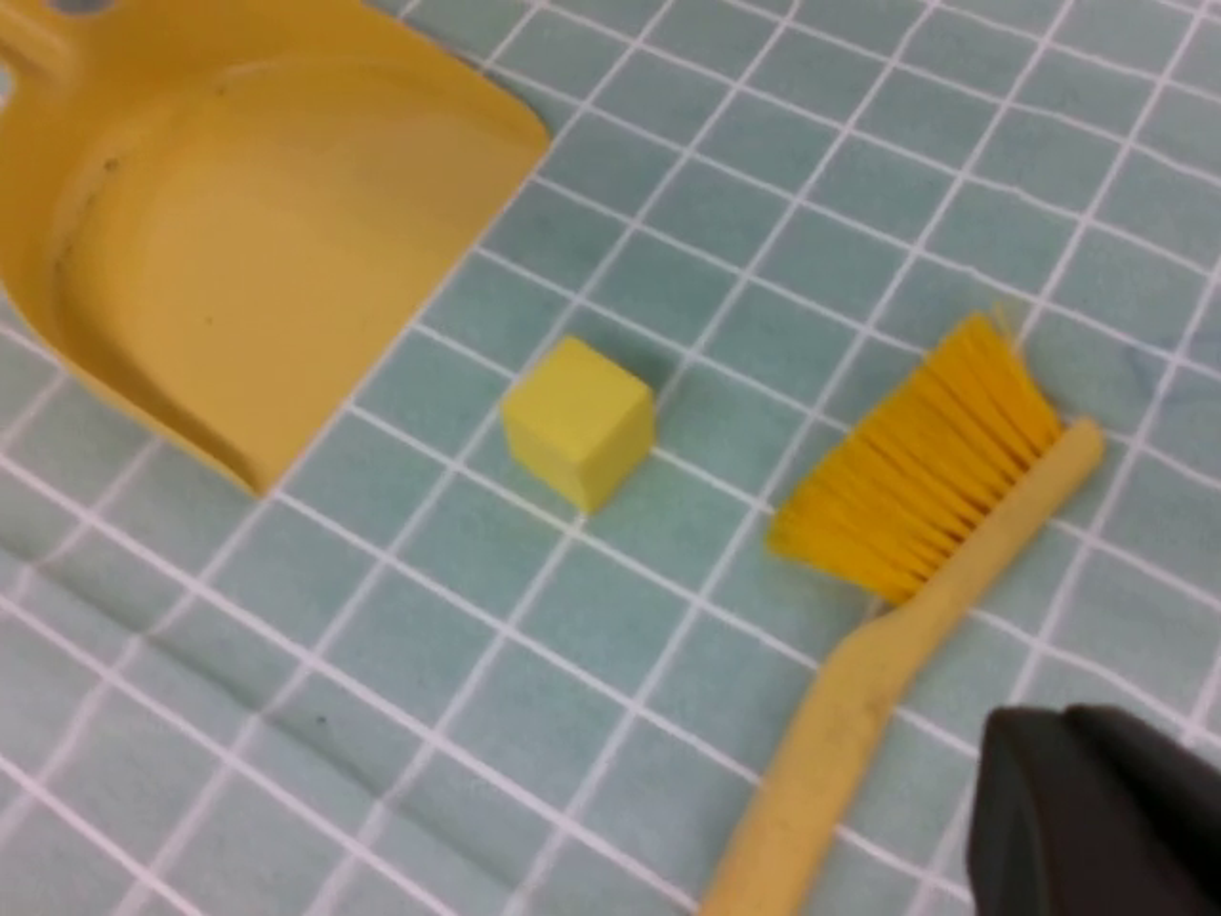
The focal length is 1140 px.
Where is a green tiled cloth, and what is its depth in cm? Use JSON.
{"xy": [388, 687], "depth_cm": 35.1}
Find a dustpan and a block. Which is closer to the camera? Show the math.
Dustpan: at (243, 182), depth ≈ 44.0 cm
Block: at (579, 415), depth ≈ 35.0 cm
Comparison: 35.0 < 44.0
Closer to the camera: block
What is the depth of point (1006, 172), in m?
0.421
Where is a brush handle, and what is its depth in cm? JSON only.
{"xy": [786, 831], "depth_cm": 30.8}
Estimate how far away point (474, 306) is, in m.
0.411
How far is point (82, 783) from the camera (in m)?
0.344
